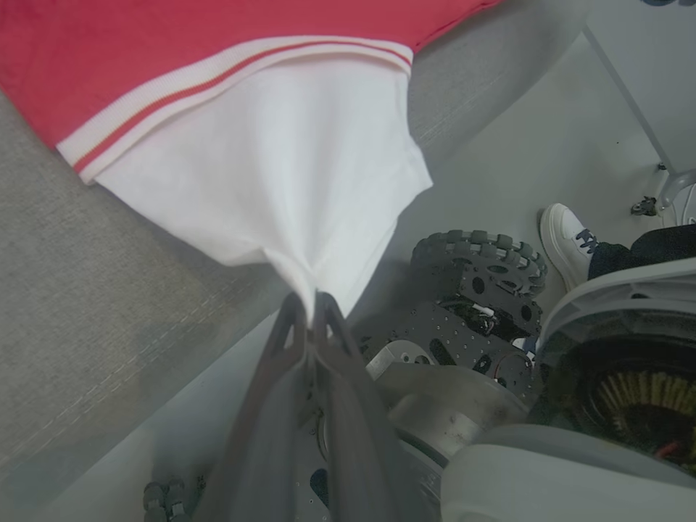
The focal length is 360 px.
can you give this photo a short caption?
robot gripper tugging at a garment
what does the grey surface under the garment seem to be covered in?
woven fabric
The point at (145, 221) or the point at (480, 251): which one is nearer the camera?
the point at (145, 221)
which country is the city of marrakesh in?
morocco
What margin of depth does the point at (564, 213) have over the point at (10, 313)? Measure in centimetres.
74.0 centimeters
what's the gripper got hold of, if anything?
some white fabric
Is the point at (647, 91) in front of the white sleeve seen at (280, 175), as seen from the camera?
nope
